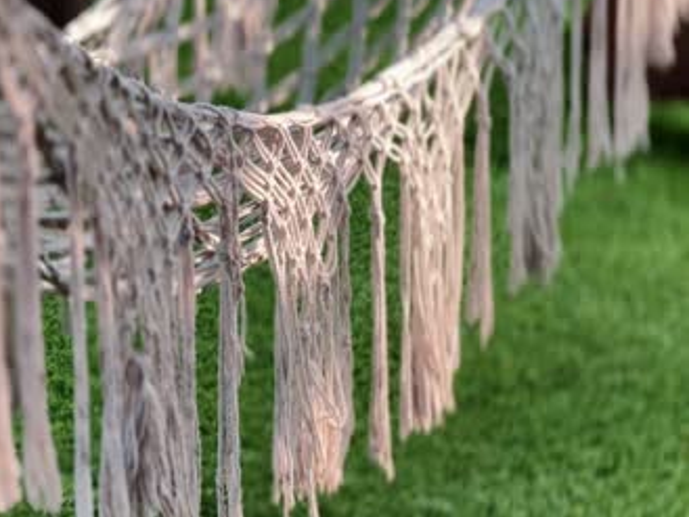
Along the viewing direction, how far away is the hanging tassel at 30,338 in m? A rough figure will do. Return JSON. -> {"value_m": 1.9}
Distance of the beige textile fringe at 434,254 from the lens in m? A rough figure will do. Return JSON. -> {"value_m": 2.8}
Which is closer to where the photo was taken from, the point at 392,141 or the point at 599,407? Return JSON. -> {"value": "point at 392,141"}
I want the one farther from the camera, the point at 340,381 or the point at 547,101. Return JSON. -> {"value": "point at 547,101"}
